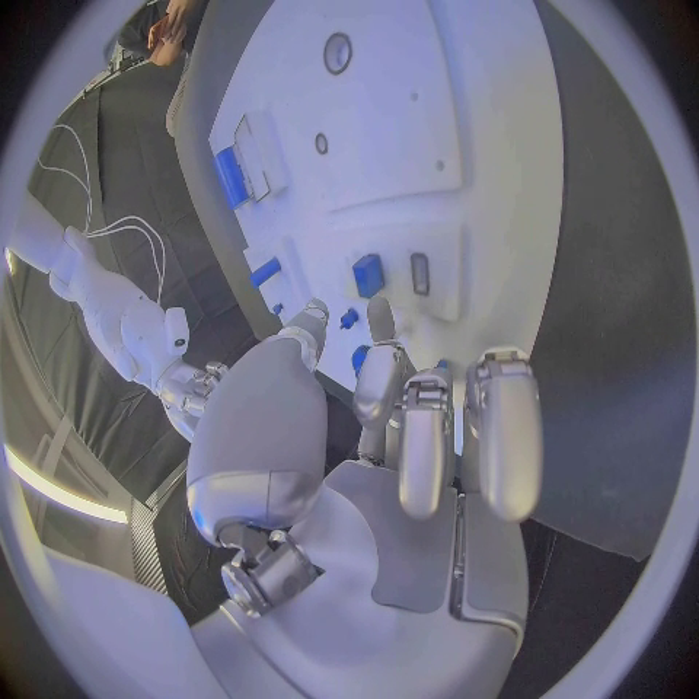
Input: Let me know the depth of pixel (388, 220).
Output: 118 mm.
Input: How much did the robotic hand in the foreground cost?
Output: Can't tell from the photo
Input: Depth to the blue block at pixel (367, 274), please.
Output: 130 mm.
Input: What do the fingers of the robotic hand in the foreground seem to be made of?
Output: Metal or hard plastic
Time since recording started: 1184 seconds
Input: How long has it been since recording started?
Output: 1184 seconds
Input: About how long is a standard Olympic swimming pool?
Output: A standard Olympic swimming pool is 50 metres long.
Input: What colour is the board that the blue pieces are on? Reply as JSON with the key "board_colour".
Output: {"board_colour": "white"}
